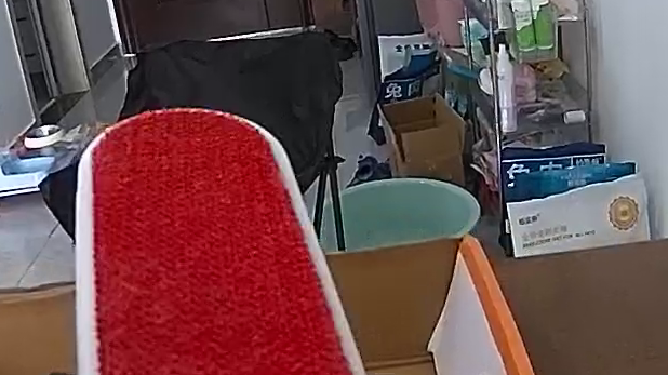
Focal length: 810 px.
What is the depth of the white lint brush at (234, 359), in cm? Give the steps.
Physical span ≈ 4.7 cm
Edge pixels: (77, 367), (359, 353)
Span in pixels = sqrt((359 - 77)^2 + (367 - 353)^2) = 282 px
Depth = focal length * physical span / span in pixels = 810 * 4.7 / 282 = 13.5 cm
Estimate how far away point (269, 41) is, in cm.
162.3
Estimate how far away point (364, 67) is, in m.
2.951
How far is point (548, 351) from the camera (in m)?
0.389
